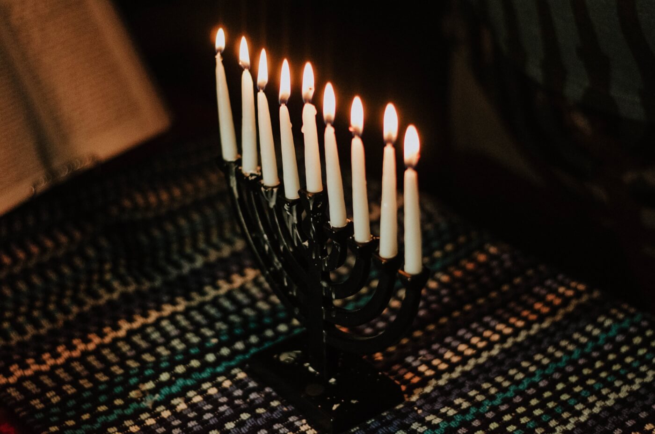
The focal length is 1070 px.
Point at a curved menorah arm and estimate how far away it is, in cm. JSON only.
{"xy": [257, 235], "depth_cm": 98.5}
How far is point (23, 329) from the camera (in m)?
1.073
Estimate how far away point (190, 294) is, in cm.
112.2
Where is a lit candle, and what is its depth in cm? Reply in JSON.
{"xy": [388, 186], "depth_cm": 80.8}
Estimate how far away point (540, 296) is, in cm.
108.9
